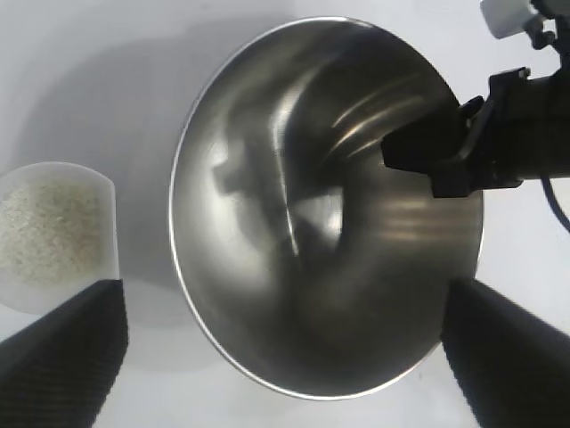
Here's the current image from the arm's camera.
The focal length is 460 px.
### Range to point (9, 40) in centimetres? Round it. Leave out the unit.
29

### Find which of point (555, 146) and point (321, 202) lies farther from the camera.
point (321, 202)

### What depth would a depth sensor at the camera report for point (69, 308) in centimetres? Round it. Leave out the unit.
10

### How far is point (76, 113) from where the picture was taken in centimetres? Round it. Leave out the unit.
30

### What distance is point (31, 216) from the camera at in centimetres? Round it. Leave out the unit.
27

### Looking at this photo, what's the depth of point (158, 276) in centimetres? Round it. Leave out the unit.
32

